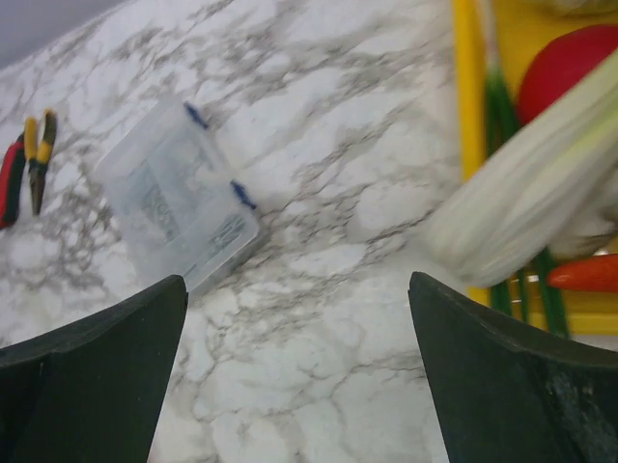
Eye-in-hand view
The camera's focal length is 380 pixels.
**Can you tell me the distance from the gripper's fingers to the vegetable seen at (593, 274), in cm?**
16.9

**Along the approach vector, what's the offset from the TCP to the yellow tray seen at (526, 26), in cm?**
24.3

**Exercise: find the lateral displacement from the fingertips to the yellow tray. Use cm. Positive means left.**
-18.3

